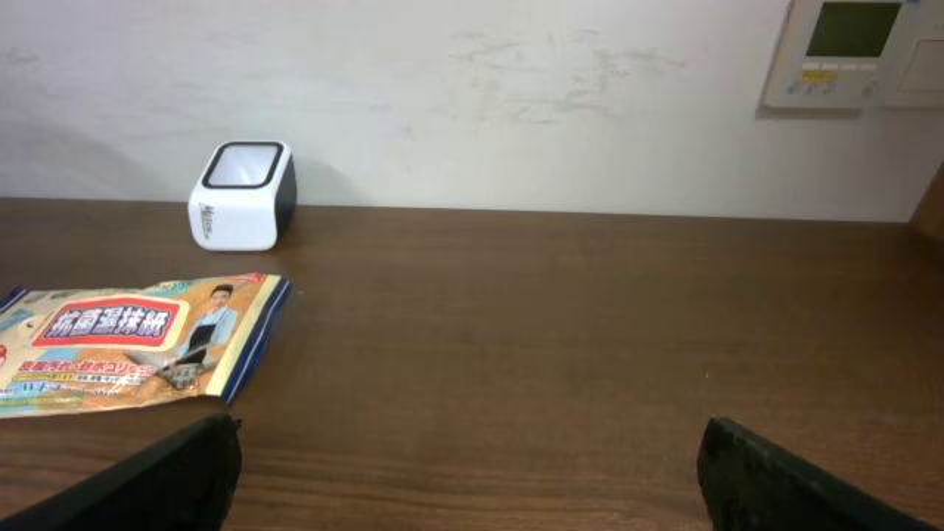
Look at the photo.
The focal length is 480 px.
In this image, is the packet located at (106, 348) less than 400 millimeters from the tips of the fingers? yes
